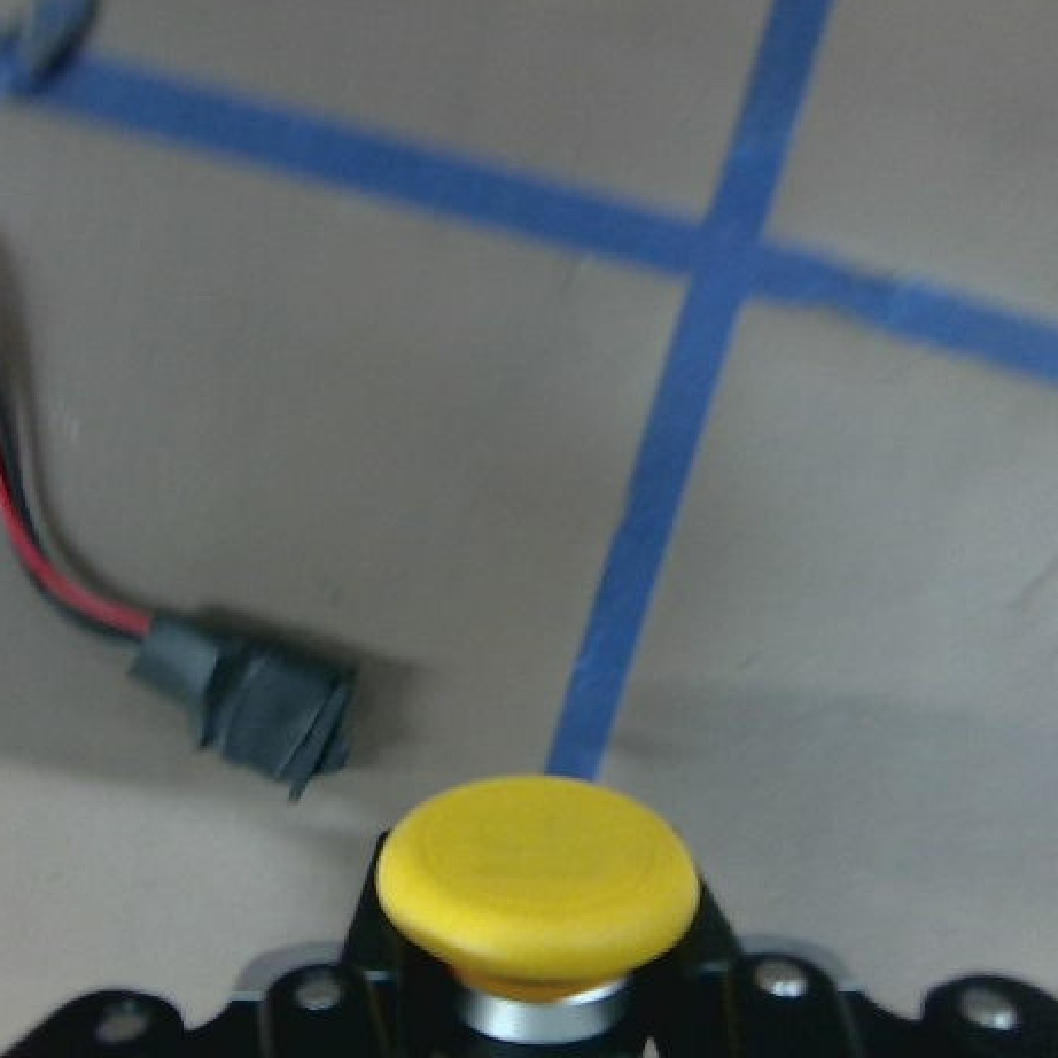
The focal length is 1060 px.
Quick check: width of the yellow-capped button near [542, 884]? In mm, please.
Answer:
34 mm
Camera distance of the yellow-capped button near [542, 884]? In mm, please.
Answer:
117 mm
